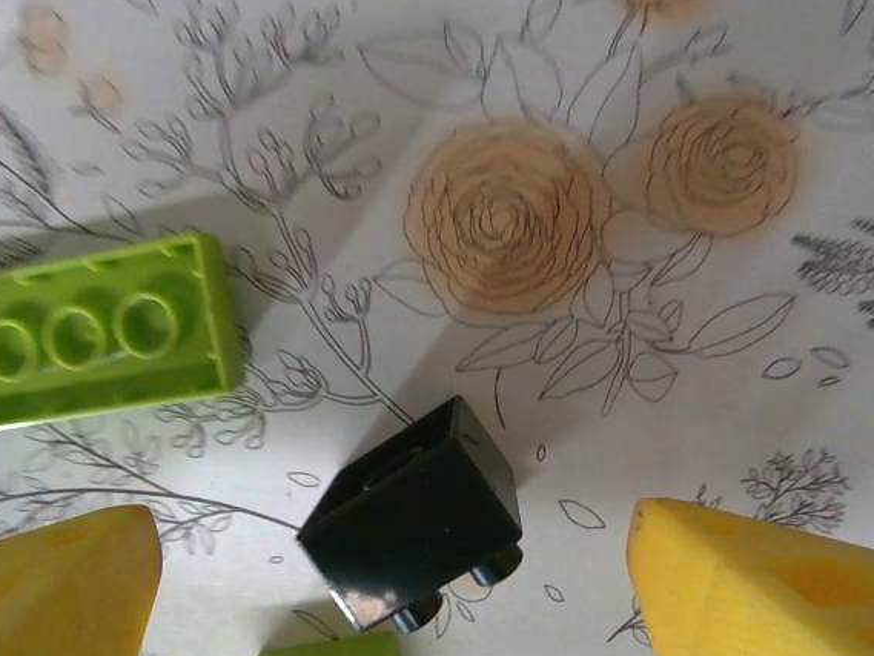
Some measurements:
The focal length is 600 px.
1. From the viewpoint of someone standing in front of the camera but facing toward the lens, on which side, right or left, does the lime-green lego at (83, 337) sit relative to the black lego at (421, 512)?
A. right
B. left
A
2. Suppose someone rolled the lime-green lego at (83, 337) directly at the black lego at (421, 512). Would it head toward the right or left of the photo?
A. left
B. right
B
